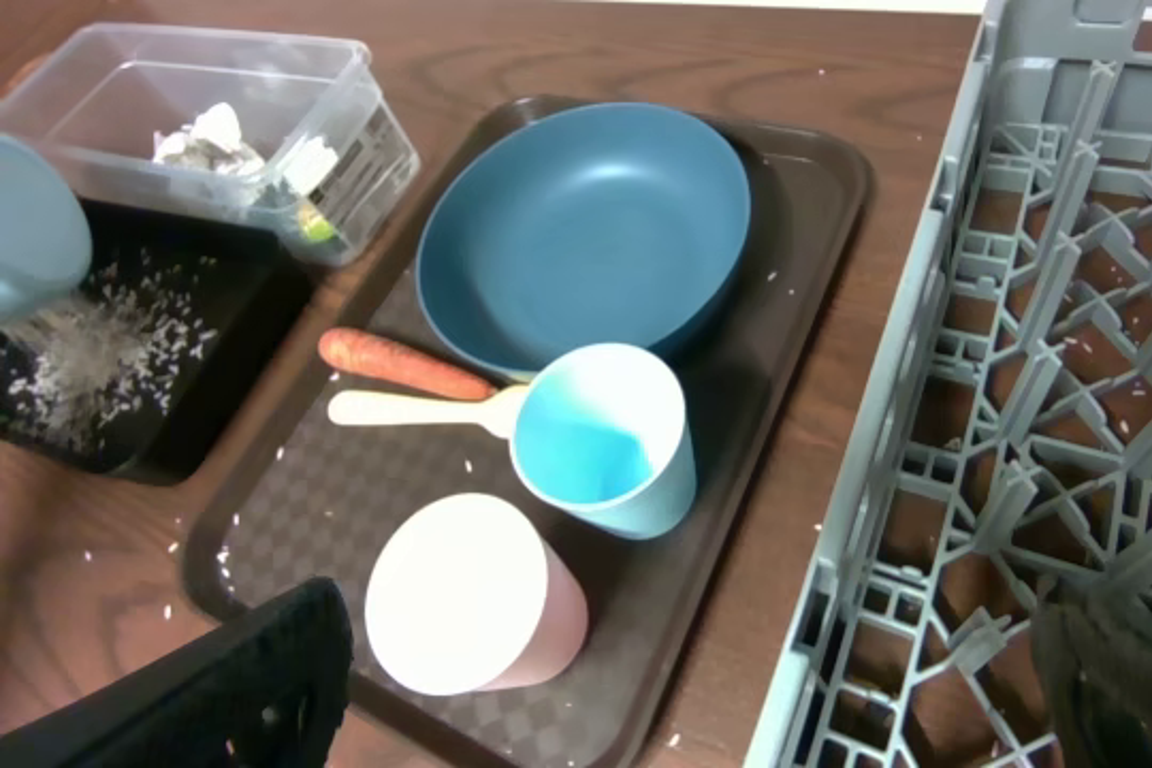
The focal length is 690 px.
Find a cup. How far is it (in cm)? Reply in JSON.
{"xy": [476, 606], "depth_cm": 26.7}
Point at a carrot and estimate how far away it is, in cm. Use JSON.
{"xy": [357, 353], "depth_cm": 42.1}
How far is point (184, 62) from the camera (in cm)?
56.8
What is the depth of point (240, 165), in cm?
55.2
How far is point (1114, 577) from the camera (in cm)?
28.0
